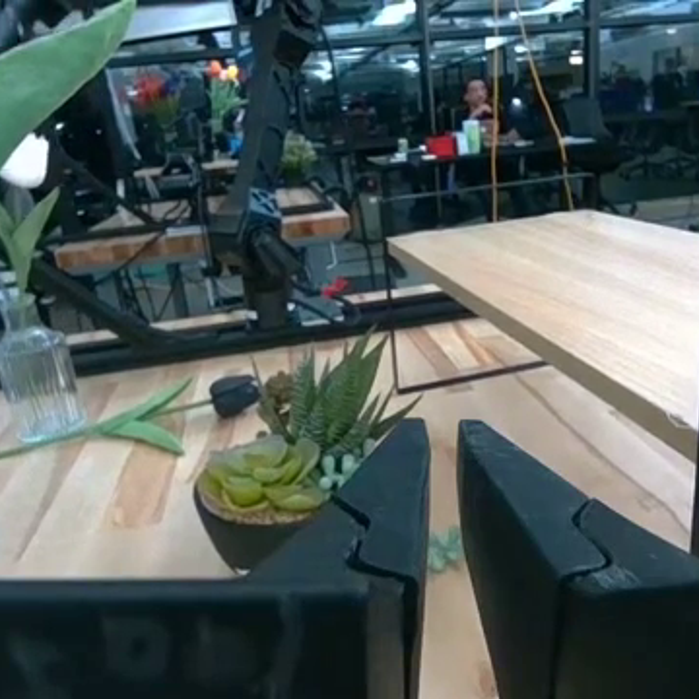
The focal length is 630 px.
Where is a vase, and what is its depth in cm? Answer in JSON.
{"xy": [33, 366], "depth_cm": 56.0}
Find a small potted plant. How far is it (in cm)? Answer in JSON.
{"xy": [266, 482], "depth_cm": 33.4}
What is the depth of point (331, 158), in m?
3.603
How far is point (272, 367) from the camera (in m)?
0.689
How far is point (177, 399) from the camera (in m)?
0.632
